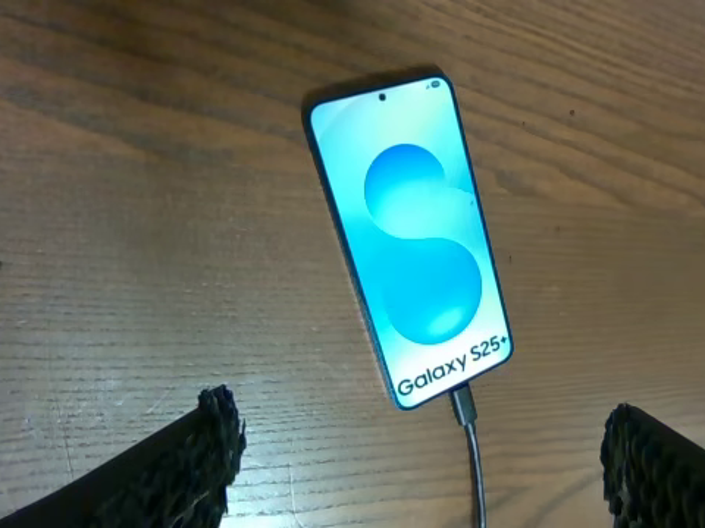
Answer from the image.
[INFO] gap fingertips the phone at (384, 129): 15.8 cm.
